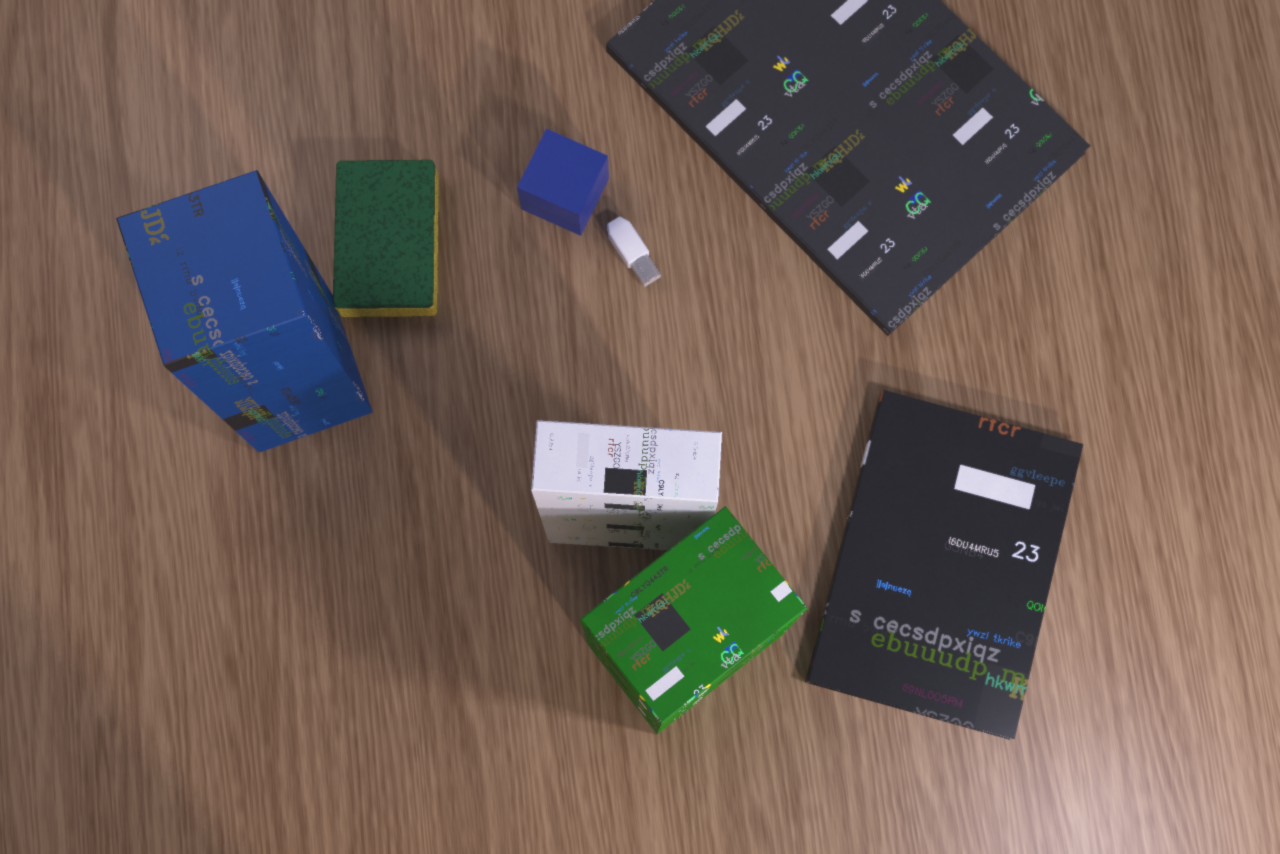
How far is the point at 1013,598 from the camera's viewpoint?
3.331ft

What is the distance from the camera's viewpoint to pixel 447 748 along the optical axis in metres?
1.011

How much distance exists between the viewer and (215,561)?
1.032 meters

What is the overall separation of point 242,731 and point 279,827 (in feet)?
0.190

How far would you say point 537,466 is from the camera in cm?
85.7

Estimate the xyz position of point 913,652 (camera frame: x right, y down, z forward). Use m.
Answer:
(0.154, 0.127, 1.009)

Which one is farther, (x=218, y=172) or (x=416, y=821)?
(x=218, y=172)

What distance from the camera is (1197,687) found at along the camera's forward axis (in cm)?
102.0

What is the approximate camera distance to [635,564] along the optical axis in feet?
3.389

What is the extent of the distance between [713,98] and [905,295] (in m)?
0.166

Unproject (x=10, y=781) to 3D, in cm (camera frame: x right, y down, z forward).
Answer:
(-35.5, 20.0, 100.7)

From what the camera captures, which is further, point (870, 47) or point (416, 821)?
point (870, 47)

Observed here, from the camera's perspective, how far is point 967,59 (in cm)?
108.2

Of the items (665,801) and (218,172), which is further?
(218,172)

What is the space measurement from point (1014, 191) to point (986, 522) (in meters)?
0.201

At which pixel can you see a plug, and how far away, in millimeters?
(632, 250), 1058 millimeters

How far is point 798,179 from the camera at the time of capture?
1.066 metres

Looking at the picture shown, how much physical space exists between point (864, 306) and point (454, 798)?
0.370 metres

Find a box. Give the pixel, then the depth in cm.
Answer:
[624, 483], 85.5 cm
